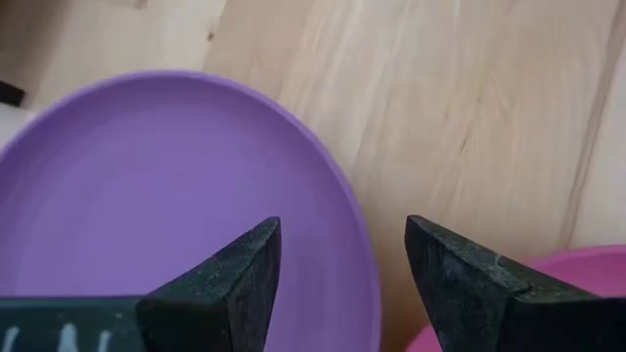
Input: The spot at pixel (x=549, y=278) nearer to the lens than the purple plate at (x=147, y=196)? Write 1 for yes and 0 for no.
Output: 1
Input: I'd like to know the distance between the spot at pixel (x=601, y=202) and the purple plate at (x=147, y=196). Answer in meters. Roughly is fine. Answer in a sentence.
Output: distance from the spot at pixel (x=601, y=202) to the purple plate at (x=147, y=196) is roughly 0.21 meters
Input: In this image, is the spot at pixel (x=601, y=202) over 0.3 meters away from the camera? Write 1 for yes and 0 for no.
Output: 0
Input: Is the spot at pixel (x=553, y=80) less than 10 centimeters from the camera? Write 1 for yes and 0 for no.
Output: 0
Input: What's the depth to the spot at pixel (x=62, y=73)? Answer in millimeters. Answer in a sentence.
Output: Looking through the camera, the spot at pixel (x=62, y=73) is about 176 millimeters away.
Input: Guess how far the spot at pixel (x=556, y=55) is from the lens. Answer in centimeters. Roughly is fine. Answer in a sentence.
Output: The spot at pixel (x=556, y=55) lies at roughly 15 centimeters from the camera.
